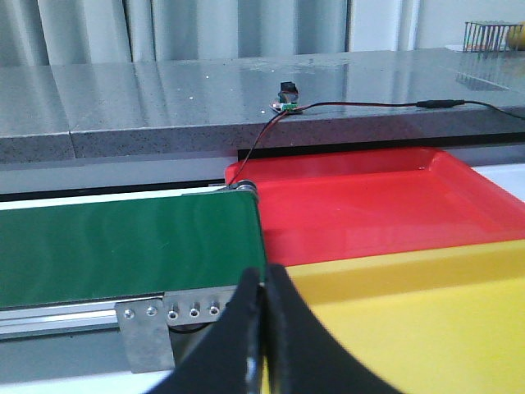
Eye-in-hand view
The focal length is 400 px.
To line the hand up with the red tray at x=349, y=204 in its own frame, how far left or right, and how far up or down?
right 0.111 metres, down 0.136 metres
